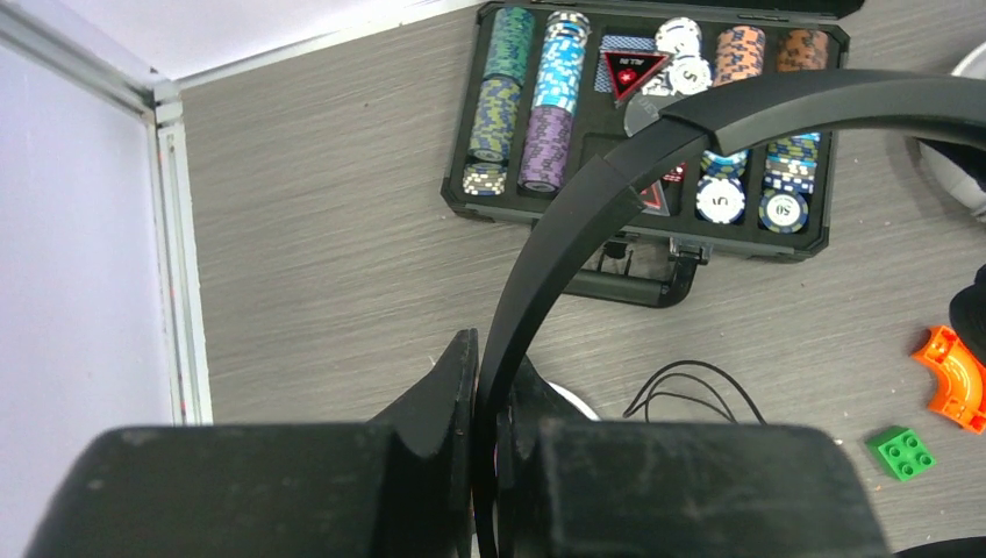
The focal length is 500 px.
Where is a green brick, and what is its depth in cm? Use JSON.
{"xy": [901, 453], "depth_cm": 40.9}
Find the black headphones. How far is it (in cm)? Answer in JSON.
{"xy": [769, 107], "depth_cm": 7.3}
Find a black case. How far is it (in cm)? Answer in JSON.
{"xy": [614, 285], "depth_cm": 45.8}
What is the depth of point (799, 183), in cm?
40.8
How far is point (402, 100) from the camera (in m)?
0.541
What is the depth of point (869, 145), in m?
0.465
